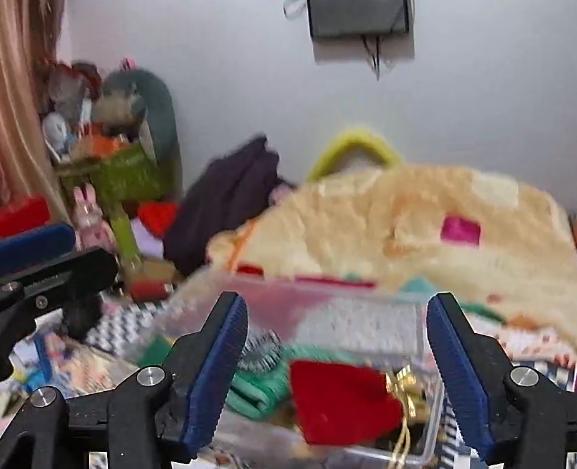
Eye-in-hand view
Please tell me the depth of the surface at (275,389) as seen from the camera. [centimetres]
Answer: Approximately 24 cm
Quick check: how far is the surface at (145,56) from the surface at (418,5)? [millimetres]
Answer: Approximately 1327 mm
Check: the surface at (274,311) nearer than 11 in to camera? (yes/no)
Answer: No
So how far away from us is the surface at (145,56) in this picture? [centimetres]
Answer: Approximately 172 cm
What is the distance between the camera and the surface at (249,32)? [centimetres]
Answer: Approximately 151 cm
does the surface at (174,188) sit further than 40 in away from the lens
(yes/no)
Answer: Yes
